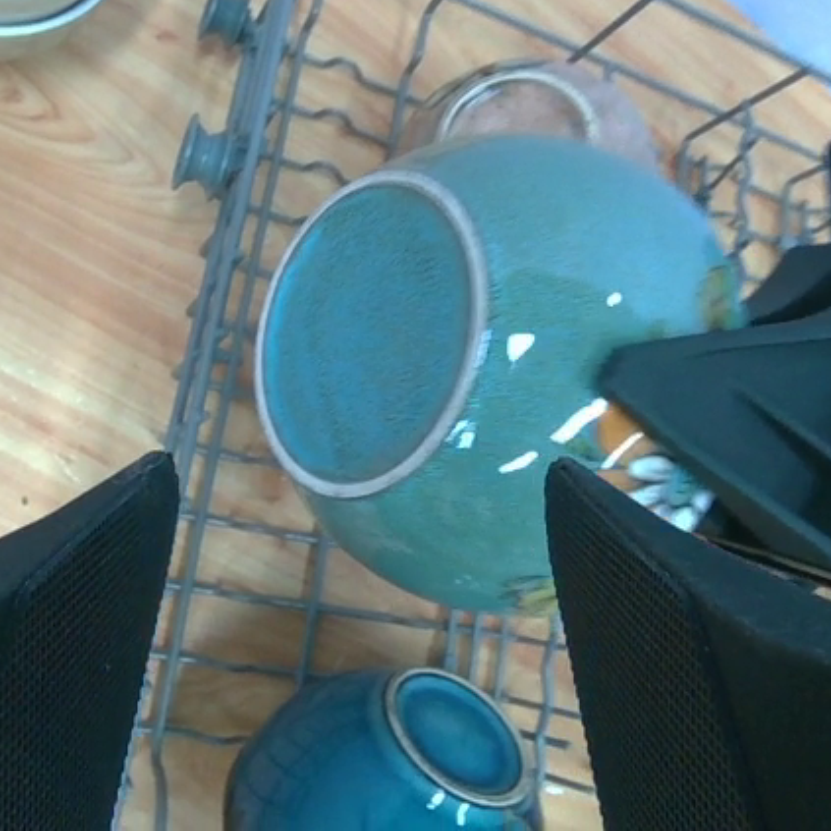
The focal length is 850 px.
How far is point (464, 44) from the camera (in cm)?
46.6
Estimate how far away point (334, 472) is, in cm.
22.6
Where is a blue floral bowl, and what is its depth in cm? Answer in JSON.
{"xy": [389, 751], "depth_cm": 28.4}
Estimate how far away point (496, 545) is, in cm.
21.4
